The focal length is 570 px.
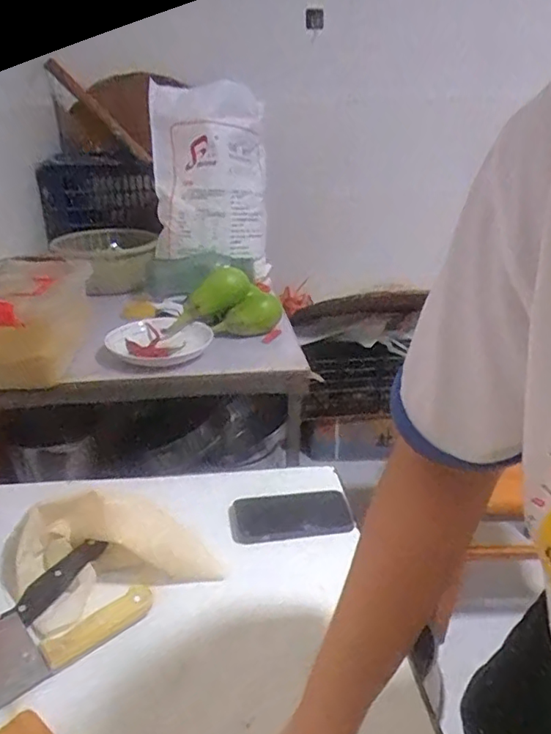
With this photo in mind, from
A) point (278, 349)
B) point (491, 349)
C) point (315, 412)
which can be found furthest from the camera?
point (315, 412)

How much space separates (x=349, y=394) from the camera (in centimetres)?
192.9

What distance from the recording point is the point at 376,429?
6.661 feet

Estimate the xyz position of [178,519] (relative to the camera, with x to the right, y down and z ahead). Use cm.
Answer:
(-11.9, 18.6, 69.9)

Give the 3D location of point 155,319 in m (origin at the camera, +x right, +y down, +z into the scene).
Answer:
(-0.246, -0.097, 1.172)

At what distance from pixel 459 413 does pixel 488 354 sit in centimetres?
5.0

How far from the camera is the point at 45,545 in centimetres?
65.9

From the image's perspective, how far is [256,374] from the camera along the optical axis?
1037 millimetres

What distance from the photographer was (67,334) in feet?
3.695

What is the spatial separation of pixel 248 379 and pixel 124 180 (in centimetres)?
78.3

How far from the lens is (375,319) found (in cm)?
187.7

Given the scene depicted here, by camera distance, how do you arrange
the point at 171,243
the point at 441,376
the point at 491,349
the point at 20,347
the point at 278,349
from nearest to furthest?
1. the point at 491,349
2. the point at 441,376
3. the point at 20,347
4. the point at 278,349
5. the point at 171,243

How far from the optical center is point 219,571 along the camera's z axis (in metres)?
0.661

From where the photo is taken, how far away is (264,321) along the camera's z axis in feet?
3.846

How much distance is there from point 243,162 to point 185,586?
103.5cm

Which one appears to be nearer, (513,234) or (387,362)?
(513,234)

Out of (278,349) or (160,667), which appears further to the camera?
(278,349)

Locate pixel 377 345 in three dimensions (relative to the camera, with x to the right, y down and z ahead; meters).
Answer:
(0.337, -0.071, 1.881)

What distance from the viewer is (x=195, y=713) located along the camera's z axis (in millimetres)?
514

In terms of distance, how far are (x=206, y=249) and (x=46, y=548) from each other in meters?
0.890

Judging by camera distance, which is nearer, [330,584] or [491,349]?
[491,349]

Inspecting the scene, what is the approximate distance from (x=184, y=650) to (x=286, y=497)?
0.237 metres

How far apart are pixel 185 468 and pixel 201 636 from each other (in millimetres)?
805
